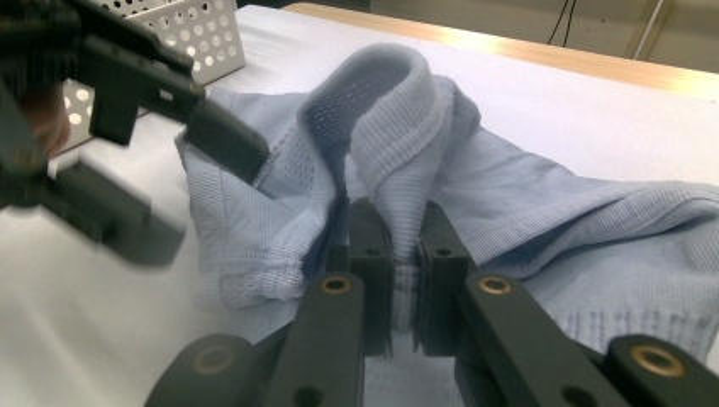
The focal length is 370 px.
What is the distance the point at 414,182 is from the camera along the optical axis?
0.100 m

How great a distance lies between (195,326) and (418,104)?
0.164 metres

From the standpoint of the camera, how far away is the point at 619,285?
0.398 feet

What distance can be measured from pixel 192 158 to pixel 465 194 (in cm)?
12.8

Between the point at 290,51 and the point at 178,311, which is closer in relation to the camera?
the point at 178,311

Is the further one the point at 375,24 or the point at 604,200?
the point at 375,24

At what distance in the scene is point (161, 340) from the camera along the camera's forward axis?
0.188m

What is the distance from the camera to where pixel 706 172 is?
0.779ft

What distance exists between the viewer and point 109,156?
12.26 inches

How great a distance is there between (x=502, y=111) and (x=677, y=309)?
235 millimetres

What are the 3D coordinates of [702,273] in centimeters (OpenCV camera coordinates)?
(10.4, 2.1, 11.0)

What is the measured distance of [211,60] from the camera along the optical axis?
382mm

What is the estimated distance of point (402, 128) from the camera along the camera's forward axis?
0.335 feet

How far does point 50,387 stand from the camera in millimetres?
176

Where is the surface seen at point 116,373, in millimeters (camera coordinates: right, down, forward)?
(-118, 83, 178)

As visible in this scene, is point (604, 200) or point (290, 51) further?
point (290, 51)

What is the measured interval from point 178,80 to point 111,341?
0.138 metres
